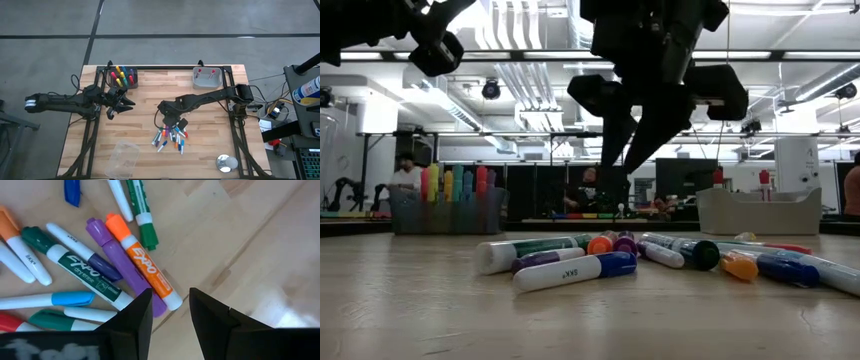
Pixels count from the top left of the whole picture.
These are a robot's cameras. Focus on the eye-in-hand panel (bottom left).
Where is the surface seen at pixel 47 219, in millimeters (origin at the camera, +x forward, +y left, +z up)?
(159, 110, 49)

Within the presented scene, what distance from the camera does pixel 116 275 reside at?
0.547 feet

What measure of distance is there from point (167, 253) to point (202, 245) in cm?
4.7

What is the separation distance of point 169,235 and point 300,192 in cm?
21.8

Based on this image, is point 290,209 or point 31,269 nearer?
point 31,269

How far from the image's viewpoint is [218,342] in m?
0.07

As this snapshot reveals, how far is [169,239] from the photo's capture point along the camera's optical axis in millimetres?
191

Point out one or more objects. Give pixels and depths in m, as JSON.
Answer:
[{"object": "purple marker", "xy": [120, 267], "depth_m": 0.164}, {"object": "orange marker", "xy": [145, 270], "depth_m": 0.168}]

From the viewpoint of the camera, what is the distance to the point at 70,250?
0.16 metres

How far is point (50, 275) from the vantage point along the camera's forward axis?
0.16 m

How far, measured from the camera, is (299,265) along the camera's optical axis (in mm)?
243

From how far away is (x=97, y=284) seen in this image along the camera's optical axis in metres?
0.16

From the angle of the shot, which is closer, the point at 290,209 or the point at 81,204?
the point at 81,204

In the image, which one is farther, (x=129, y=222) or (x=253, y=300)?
(x=253, y=300)

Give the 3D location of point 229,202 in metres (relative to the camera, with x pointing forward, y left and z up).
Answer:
(0.211, -0.092, 0.086)

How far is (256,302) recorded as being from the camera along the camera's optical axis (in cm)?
22.4

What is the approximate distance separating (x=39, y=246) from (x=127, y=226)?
0.276 ft

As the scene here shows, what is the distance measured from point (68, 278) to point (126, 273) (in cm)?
5.9
